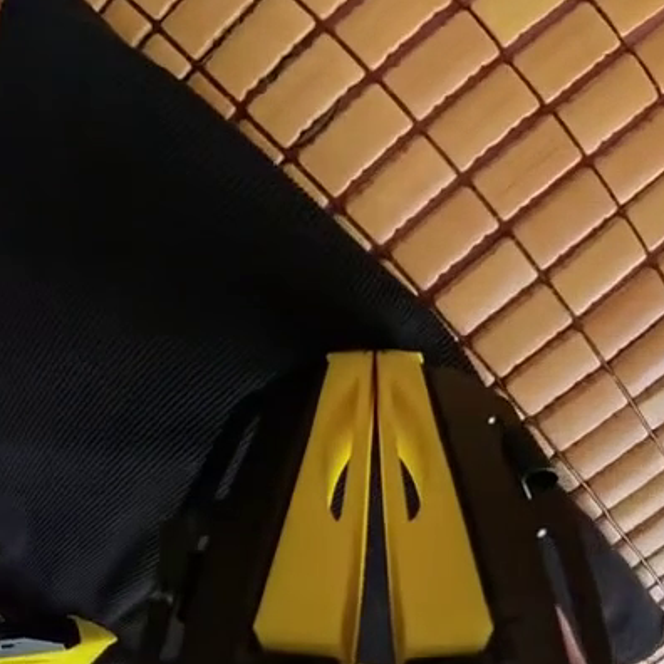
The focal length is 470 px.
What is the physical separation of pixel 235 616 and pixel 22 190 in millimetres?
171

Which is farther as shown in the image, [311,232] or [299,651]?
[311,232]

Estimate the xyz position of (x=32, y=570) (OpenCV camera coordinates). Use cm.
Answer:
(-19.0, 14.4, 23.9)

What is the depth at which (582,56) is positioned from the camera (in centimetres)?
13.0

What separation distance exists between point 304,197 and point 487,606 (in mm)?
130

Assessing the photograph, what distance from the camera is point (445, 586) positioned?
2.49 inches

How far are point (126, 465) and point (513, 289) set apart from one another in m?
0.18

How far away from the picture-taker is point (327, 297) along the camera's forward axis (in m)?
0.16

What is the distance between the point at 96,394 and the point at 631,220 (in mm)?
218

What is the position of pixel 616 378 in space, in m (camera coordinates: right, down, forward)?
(0.115, 0.018, 0.168)

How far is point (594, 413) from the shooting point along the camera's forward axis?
17.5 cm

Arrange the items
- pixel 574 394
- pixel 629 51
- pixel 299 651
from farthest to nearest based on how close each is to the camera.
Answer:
pixel 574 394, pixel 629 51, pixel 299 651

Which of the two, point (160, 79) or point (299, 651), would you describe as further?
point (160, 79)

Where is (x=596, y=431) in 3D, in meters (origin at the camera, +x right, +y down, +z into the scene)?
(0.112, 0.042, 0.178)

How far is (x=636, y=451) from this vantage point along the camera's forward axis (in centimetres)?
17.8

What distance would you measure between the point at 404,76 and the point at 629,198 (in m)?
0.09

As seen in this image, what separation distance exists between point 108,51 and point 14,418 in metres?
0.16

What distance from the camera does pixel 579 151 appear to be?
142 mm

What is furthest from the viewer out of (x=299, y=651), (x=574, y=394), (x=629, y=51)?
(x=574, y=394)

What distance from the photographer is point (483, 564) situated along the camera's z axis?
0.07m

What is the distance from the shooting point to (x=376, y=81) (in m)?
0.14

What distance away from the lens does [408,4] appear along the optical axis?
0.13 metres
